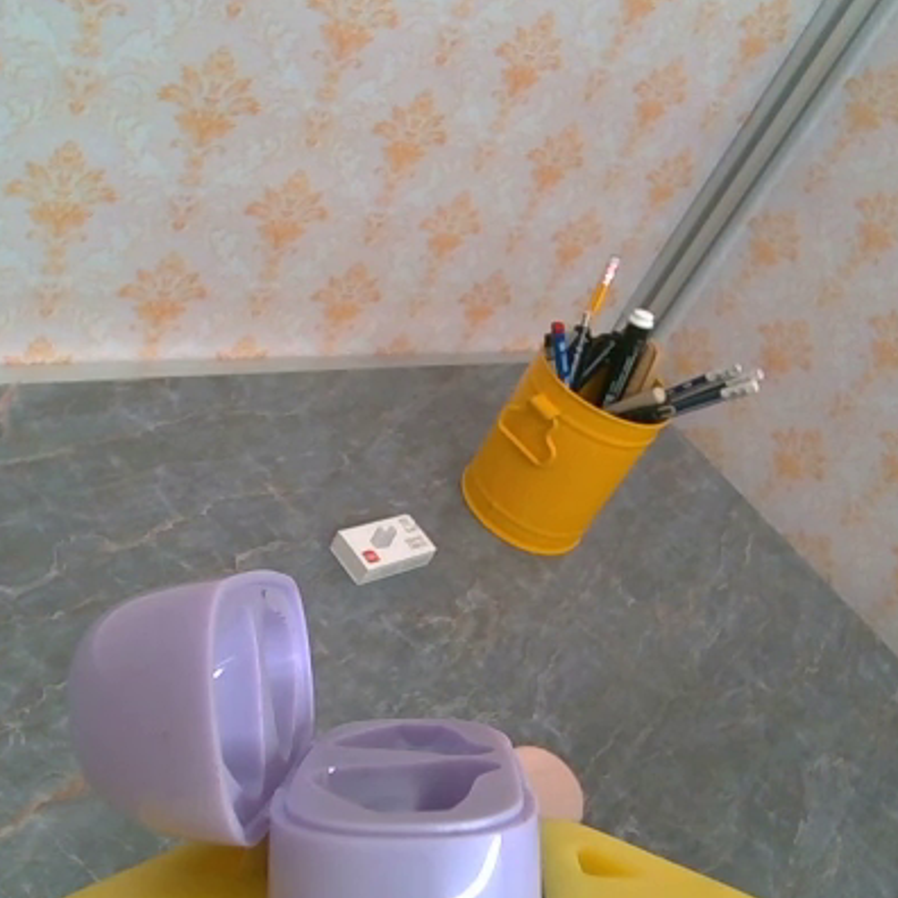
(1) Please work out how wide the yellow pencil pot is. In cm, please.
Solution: I'd put it at 8.6 centimeters.
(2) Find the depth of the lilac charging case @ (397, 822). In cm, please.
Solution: Roughly 6.2 centimeters.
